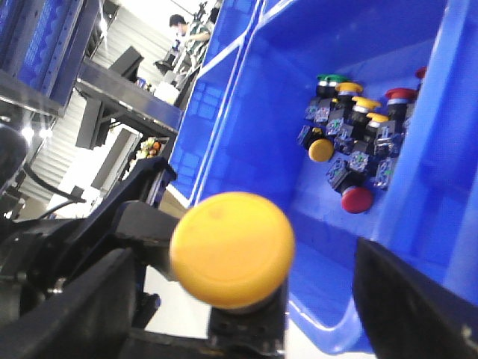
Question: If the camera panned left, would the red button seen at (357, 198)'s distance from the centre of the view grow?
Answer: yes

Question: If you faced the camera, which of your ears, right or left, would be farther from the red button seen at (357, 198)?
Answer: right

Question: Which of the red button seen at (357, 198) or the yellow button seen at (231, 252) could the wrist camera touch with a longer straight move?
Answer: the red button

Question: Suppose someone insists the red button seen at (357, 198) is not farther from the camera than the yellow button seen at (231, 252). Are they wrong or right?
Answer: wrong

